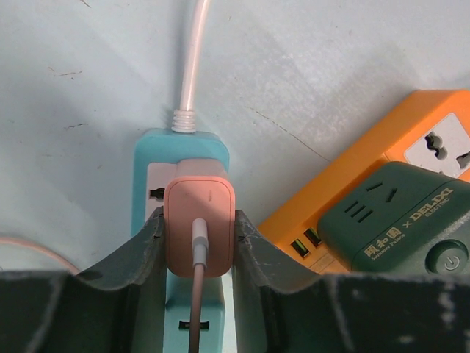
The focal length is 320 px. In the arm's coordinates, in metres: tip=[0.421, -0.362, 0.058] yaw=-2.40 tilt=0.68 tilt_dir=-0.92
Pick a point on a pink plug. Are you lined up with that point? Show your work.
Pink plug: at (199, 197)
Spot straight below the gripper: (203, 217)
Error right in the image ~ -0.003 m
Error up in the image ~ 0.016 m
Image right, in the arm's axes = (cos(yaw), sin(yaw)) = (cos(-2.40), sin(-2.40)) = (-0.737, -0.675)
Image up, in the arm's axes = (-sin(yaw), cos(yaw)) = (0.675, -0.737)
Move = error right * image right + error up * image up = -0.003 * (-0.737, -0.675) + 0.016 * (0.675, -0.737) = (0.013, -0.010) m
Target = tip + move = (0.421, -0.362) + (0.013, -0.010) = (0.434, -0.372) m
Distance to move = sqrt(0.013**2 + (-0.010)**2) = 0.016 m
Lined up (within 0.02 m)? 0.016 < 0.02, so yes
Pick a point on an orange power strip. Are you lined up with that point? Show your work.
Orange power strip: at (407, 136)
Spot straight below the gripper: (203, 217)
Error right in the image ~ 0.109 m
Error up in the image ~ 0.036 m
Image right, in the arm's axes = (cos(yaw), sin(yaw)) = (cos(-2.40), sin(-2.40)) = (-0.737, -0.675)
Image up, in the arm's axes = (-sin(yaw), cos(yaw)) = (0.675, -0.737)
Move = error right * image right + error up * image up = 0.109 * (-0.737, -0.675) + 0.036 * (0.675, -0.737) = (-0.056, -0.100) m
Target = tip + move = (0.421, -0.362) + (-0.056, -0.100) = (0.365, -0.462) m
Distance to move = sqrt((-0.056)**2 + (-0.100)**2) = 0.115 m
Lined up (within 0.02 m)? 0.115 >= 0.02, so no
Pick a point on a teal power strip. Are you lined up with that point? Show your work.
Teal power strip: at (151, 158)
Spot straight below the gripper: (203, 217)
Error right in the image ~ -0.025 m
Error up in the image ~ 0.027 m
Image right, in the arm's axes = (cos(yaw), sin(yaw)) = (cos(-2.40), sin(-2.40)) = (-0.737, -0.675)
Image up, in the arm's axes = (-sin(yaw), cos(yaw)) = (0.675, -0.737)
Move = error right * image right + error up * image up = -0.025 * (-0.737, -0.675) + 0.027 * (0.675, -0.737) = (0.037, -0.003) m
Target = tip + move = (0.421, -0.362) + (0.037, -0.003) = (0.458, -0.365) m
Distance to move = sqrt(0.037**2 + (-0.003)**2) = 0.037 m
Lined up (within 0.02 m)? 0.037 >= 0.02, so no
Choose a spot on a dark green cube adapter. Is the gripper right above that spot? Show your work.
Dark green cube adapter: at (418, 220)
Spot straight below the gripper: (203, 217)
Error right in the image ~ 0.078 m
Error up in the image ~ 0.008 m
Image right, in the arm's axes = (cos(yaw), sin(yaw)) = (cos(-2.40), sin(-2.40)) = (-0.737, -0.675)
Image up, in the arm's axes = (-sin(yaw), cos(yaw)) = (0.675, -0.737)
Move = error right * image right + error up * image up = 0.078 * (-0.737, -0.675) + 0.008 * (0.675, -0.737) = (-0.052, -0.059) m
Target = tip + move = (0.421, -0.362) + (-0.052, -0.059) = (0.369, -0.421) m
Distance to move = sqrt((-0.052)**2 + (-0.059)**2) = 0.079 m
Lined up (within 0.02 m)? 0.079 >= 0.02, so no
